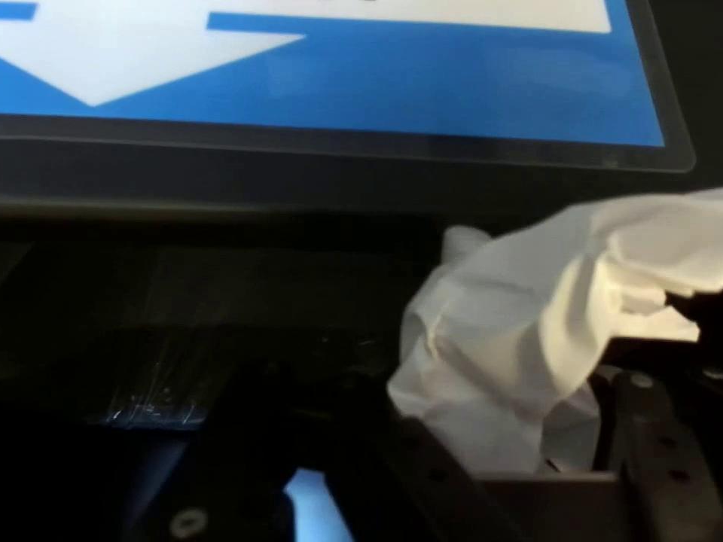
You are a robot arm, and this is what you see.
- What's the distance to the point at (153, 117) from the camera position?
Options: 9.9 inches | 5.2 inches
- 5.2 inches
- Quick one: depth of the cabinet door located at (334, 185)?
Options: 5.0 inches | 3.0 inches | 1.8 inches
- 5.0 inches
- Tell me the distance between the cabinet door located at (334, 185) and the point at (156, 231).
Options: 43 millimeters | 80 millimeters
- 43 millimeters
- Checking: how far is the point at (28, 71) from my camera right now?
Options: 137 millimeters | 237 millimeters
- 137 millimeters
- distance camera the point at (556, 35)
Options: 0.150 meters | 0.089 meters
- 0.150 meters
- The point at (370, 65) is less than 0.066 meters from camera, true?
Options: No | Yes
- No
